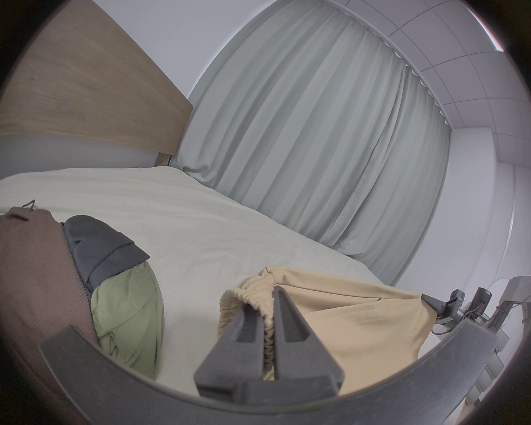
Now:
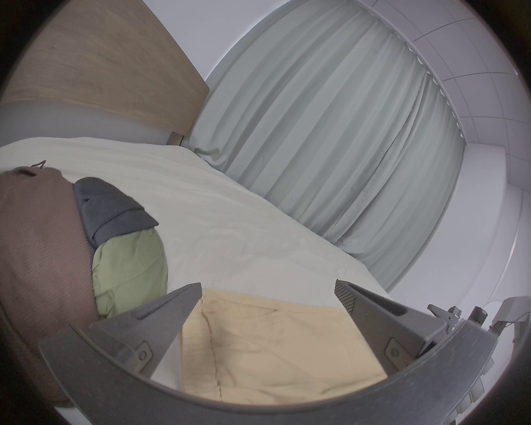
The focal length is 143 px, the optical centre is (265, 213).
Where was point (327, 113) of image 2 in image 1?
[311, 119]
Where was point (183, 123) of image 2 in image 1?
[170, 142]
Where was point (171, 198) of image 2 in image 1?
[161, 225]
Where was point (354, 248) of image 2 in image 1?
[352, 249]
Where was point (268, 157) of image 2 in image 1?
[257, 169]
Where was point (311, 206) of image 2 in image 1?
[304, 213]
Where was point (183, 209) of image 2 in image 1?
[173, 236]
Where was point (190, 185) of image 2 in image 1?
[180, 208]
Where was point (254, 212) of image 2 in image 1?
[247, 227]
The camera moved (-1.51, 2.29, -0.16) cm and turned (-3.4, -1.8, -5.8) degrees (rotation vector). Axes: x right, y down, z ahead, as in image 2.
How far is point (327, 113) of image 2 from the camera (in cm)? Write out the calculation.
In image 1: (311, 119)
Lens distortion: too large to triangulate
Estimated depth ≈ 88.8 cm
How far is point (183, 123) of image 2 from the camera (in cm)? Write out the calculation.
In image 1: (170, 142)
Lens distortion: too large to triangulate
Estimated depth ≈ 76.9 cm
